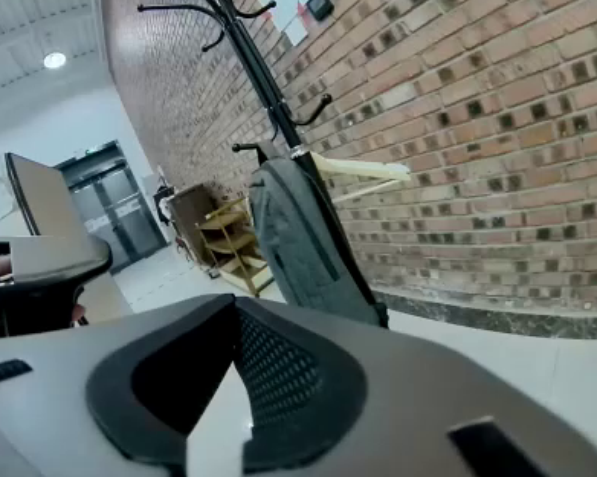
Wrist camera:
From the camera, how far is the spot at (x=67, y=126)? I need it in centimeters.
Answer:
approx. 321.5cm
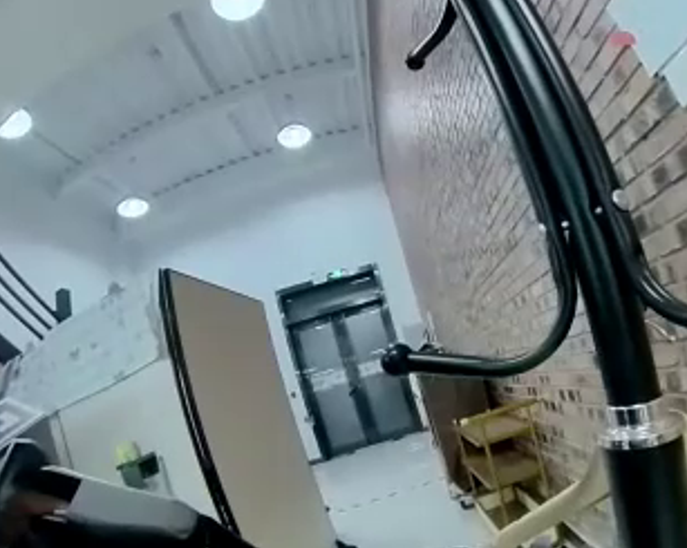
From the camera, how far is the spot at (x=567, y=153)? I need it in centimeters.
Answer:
approx. 16.4cm
